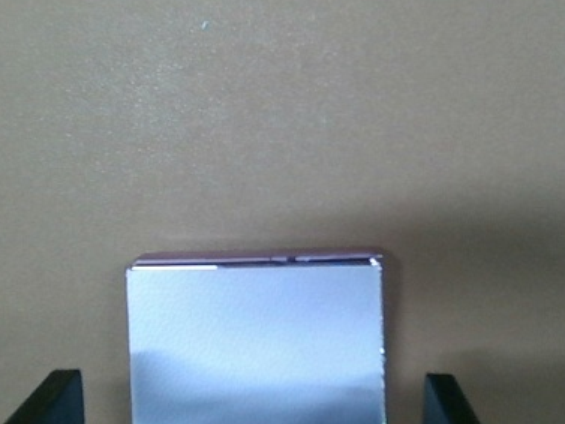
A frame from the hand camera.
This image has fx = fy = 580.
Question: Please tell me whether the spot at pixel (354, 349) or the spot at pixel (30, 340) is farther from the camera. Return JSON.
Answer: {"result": "spot at pixel (30, 340)"}

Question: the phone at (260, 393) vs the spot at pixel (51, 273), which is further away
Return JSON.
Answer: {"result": "spot at pixel (51, 273)"}

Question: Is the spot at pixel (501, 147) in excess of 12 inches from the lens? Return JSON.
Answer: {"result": false}

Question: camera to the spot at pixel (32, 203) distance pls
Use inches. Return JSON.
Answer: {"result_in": 7.5}

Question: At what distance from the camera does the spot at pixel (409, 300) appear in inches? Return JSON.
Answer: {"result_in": 6.9}

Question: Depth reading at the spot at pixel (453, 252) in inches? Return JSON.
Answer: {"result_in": 6.8}

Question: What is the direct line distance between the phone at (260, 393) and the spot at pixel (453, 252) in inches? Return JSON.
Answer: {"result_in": 2.7}

